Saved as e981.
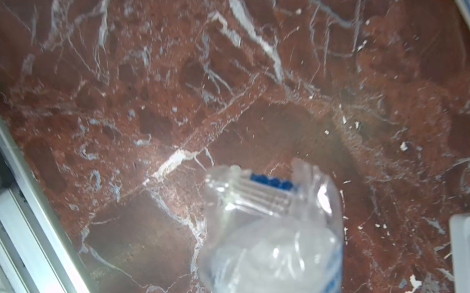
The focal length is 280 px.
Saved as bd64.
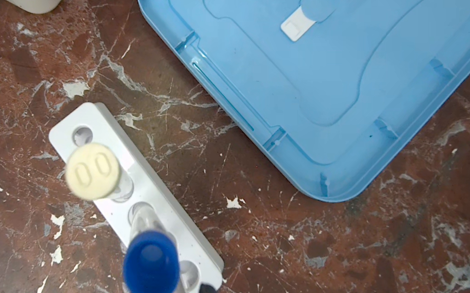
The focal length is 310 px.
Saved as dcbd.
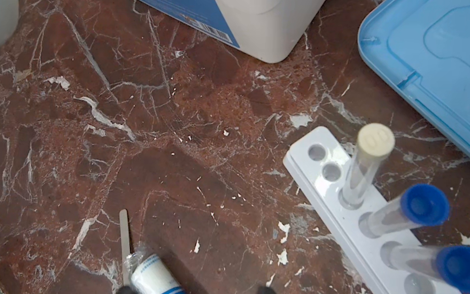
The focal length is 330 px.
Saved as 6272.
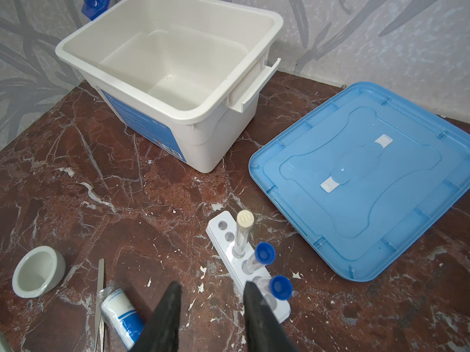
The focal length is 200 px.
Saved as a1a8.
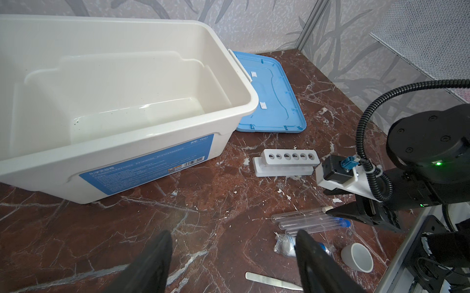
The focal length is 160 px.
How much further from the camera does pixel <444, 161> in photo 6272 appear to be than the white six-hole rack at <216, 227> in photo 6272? About 9.5 cm
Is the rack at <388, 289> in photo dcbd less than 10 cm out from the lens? No
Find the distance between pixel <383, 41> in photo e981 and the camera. About 22.1 cm
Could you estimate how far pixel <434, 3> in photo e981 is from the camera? About 21.3 cm
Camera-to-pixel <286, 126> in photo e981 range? About 23.7 cm
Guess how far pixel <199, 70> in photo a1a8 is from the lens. About 39.2 cm
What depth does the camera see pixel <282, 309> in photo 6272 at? About 24.4 cm
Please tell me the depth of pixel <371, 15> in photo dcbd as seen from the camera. About 34.2 cm
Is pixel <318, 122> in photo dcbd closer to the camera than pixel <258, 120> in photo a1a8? Yes
